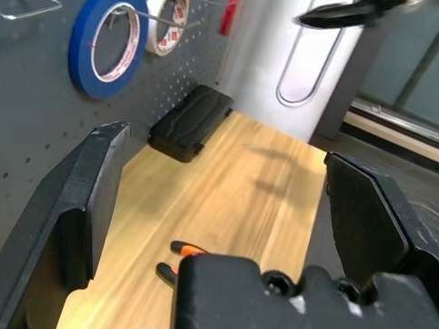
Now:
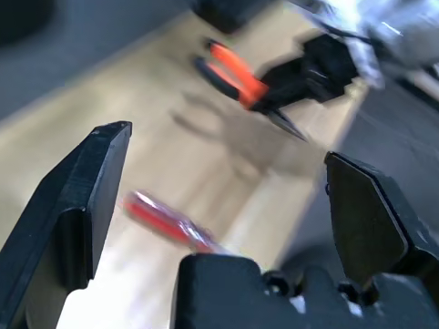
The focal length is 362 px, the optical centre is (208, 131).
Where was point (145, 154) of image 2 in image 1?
[109, 320]
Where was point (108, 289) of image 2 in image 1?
out of view
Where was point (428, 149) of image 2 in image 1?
[410, 200]
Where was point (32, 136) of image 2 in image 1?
out of view
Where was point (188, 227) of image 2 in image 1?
out of view
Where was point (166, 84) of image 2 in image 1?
[126, 229]
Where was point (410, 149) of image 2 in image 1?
hidden
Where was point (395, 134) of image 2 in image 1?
hidden
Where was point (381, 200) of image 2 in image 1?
on the gripper
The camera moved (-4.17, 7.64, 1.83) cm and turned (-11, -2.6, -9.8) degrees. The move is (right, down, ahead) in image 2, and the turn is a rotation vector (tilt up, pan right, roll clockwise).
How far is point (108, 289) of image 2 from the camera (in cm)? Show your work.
Same point in image 1: out of view, so can't triangulate
Depth by eye ~ 28.6 cm
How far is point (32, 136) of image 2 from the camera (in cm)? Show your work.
Same point in image 1: out of view, so can't triangulate
Depth by eye ~ 35.0 cm
